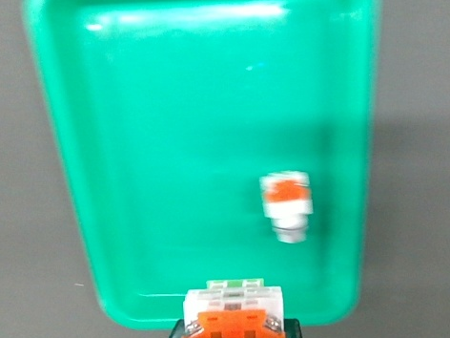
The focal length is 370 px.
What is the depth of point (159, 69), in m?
0.318
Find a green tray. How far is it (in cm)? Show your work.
Pixel: (190, 90)
Edge pixels: (61, 155), (368, 155)
Size in the image = 368 - 61 = 307 px
Real size ≈ 26.6 cm
Depth = focal length · real size / size in the image = 370 · 26.6 / 307 = 32.1 cm
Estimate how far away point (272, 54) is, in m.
0.313
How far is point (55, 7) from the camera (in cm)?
28.0
